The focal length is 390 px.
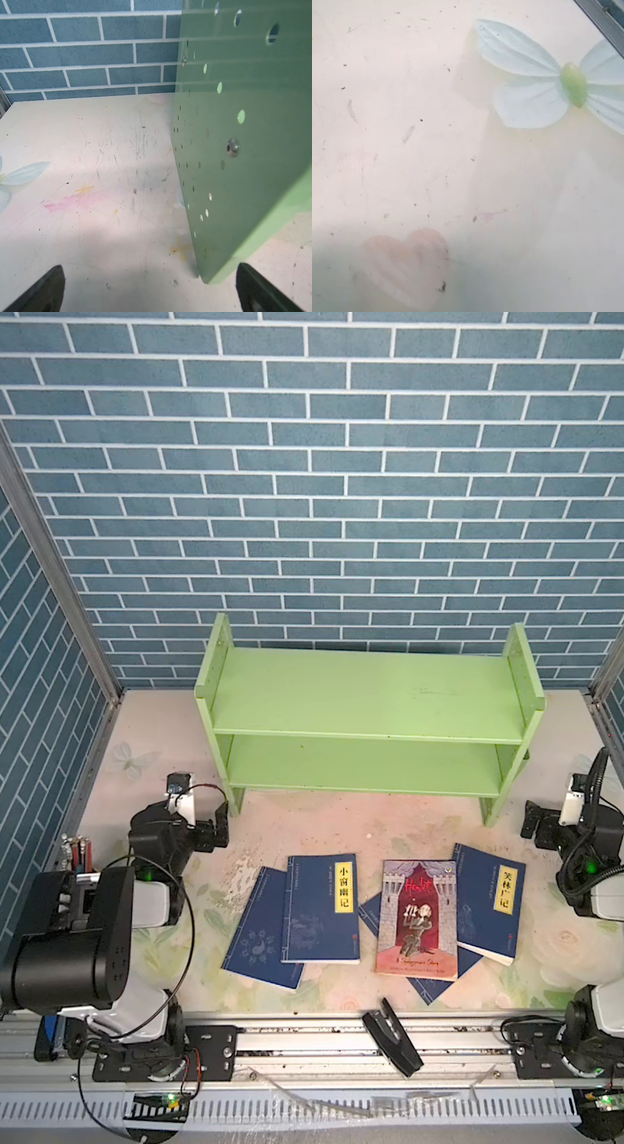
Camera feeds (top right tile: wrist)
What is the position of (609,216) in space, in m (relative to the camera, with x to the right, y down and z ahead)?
(0.058, 0.025, 0.216)

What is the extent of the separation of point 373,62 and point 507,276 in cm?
13.2

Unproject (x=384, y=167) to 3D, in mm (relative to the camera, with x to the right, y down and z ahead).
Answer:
(-41, 6, 198)

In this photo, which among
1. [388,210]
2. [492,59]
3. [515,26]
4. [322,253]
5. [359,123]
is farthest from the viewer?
[515,26]

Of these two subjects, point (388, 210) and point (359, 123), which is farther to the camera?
point (359, 123)

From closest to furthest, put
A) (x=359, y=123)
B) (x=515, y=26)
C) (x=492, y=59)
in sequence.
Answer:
(x=359, y=123) < (x=492, y=59) < (x=515, y=26)

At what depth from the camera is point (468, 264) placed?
0.18m

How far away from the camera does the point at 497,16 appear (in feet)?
0.93

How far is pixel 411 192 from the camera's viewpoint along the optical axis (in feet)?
0.64

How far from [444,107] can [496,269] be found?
8.6 cm

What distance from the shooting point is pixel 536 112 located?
0.795 feet

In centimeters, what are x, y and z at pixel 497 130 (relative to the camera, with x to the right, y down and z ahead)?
(1.2, -1.3, 22.9)

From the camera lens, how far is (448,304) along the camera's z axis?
0.17 metres

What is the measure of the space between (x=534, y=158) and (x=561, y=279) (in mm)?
58

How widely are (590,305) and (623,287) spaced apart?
0.02m

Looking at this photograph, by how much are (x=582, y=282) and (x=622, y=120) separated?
0.316ft

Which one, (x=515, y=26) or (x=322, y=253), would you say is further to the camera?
(x=515, y=26)

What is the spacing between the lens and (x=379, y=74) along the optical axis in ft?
0.76

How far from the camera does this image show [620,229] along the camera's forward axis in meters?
0.21

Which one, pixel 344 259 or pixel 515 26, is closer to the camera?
pixel 344 259

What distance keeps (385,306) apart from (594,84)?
0.17 meters

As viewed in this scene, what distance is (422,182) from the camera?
19.9 cm

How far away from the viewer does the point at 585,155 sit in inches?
9.21
